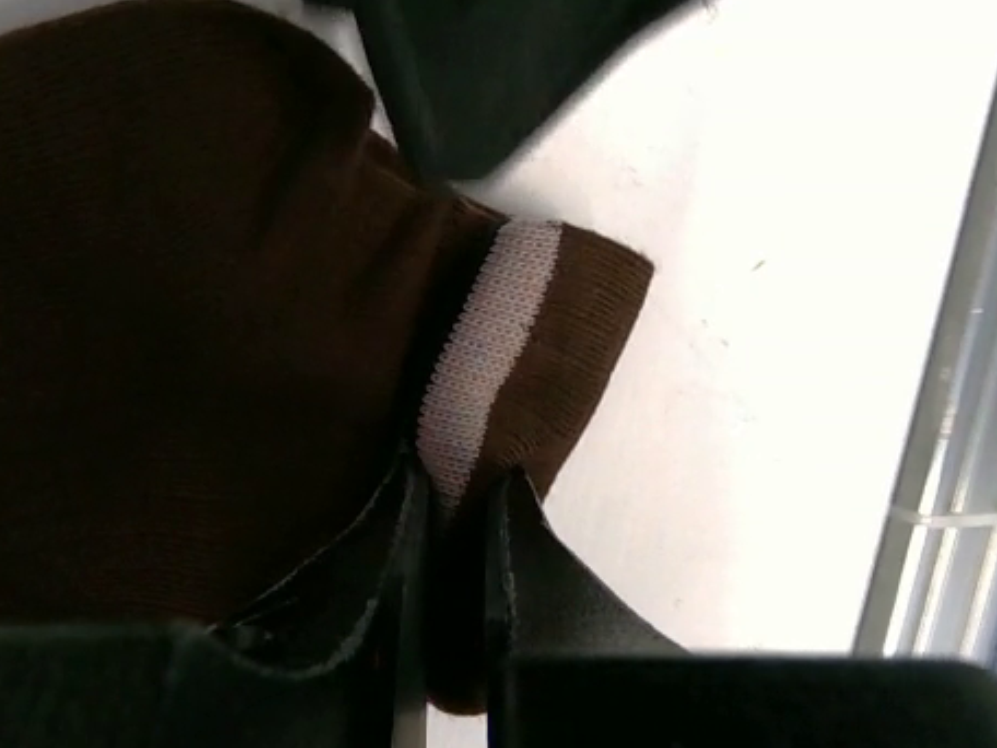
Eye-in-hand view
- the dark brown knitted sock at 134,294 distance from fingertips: 62 mm.
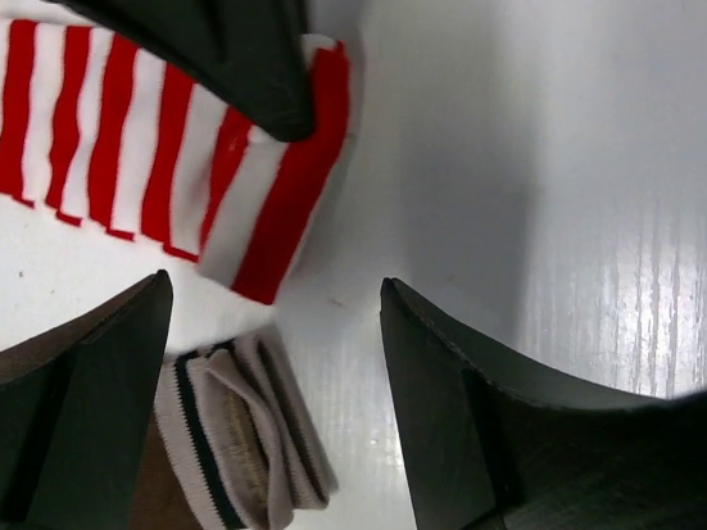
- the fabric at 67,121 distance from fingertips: 131 mm.
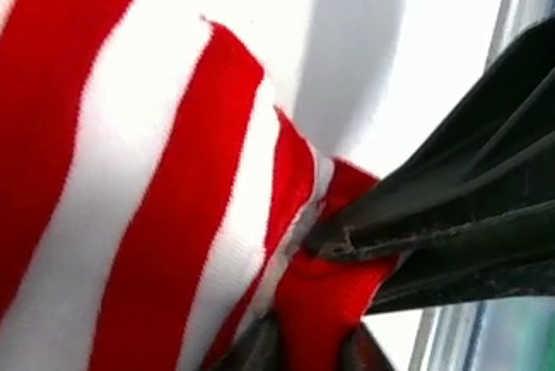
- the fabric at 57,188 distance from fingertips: 71 mm.
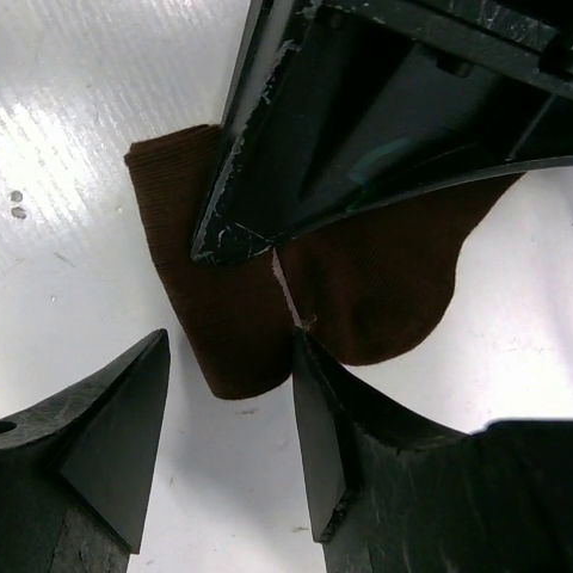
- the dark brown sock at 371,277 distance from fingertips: 57 mm.
